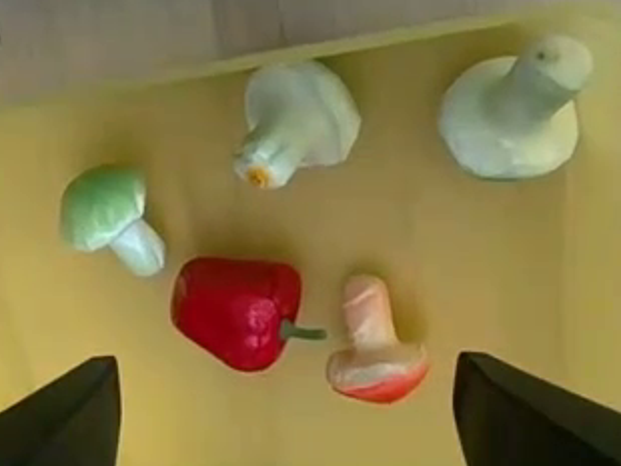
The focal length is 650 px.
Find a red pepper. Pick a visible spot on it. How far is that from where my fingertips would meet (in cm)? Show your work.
Where the fingertips would meet: pixel (290, 383), depth: about 10.9 cm
Red pepper: pixel (237, 311), depth: about 18.0 cm
Ahead = object depth - fingertip depth = 18.0 - 10.9 = 7.1 cm
Right of the fingertips: about -0.8 cm
Down from the fingertips: about -0.8 cm
Straight-line distance = sqrt(ahead^2 + right^2 + down^2) = sqrt(7.1^2 + (-0.8)^2 + (-0.8)^2) = 7.2 cm
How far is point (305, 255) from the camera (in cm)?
19.2
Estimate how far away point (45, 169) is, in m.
0.206
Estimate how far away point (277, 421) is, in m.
0.224
